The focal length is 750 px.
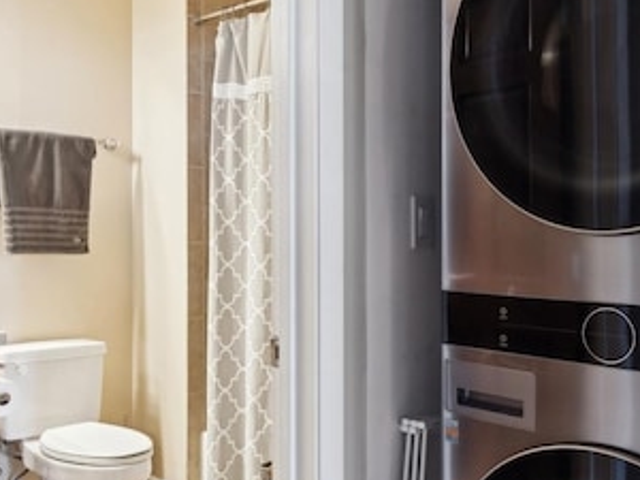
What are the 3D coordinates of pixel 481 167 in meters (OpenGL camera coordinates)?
(0.28, 0.13, -1.31)

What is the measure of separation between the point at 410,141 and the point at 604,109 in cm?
48

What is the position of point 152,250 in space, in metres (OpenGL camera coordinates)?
(-0.75, -0.05, -3.37)

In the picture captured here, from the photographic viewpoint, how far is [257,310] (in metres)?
2.96

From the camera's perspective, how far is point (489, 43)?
1.31 metres

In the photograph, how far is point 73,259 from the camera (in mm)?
3280

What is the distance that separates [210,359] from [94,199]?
35.9 inches

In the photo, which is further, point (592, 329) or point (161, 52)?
point (161, 52)

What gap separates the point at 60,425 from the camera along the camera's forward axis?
117 inches

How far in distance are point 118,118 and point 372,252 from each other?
228cm

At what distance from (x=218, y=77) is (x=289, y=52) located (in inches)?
67.7

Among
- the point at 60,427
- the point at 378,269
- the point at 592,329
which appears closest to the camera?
the point at 592,329

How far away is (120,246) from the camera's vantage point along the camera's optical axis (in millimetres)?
3441

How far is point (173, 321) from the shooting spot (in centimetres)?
325

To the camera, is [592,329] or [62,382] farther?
[62,382]

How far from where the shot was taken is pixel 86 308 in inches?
131

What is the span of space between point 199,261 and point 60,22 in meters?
1.19

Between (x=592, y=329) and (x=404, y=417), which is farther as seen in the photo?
(x=404, y=417)

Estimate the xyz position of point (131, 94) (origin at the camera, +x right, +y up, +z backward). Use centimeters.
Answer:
(-87, 67, -348)

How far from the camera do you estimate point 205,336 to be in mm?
3219

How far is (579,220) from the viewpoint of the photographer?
1170mm

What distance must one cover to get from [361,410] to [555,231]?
0.53 m

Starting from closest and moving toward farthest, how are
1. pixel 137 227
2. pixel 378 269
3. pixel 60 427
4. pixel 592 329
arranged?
pixel 592 329, pixel 378 269, pixel 60 427, pixel 137 227
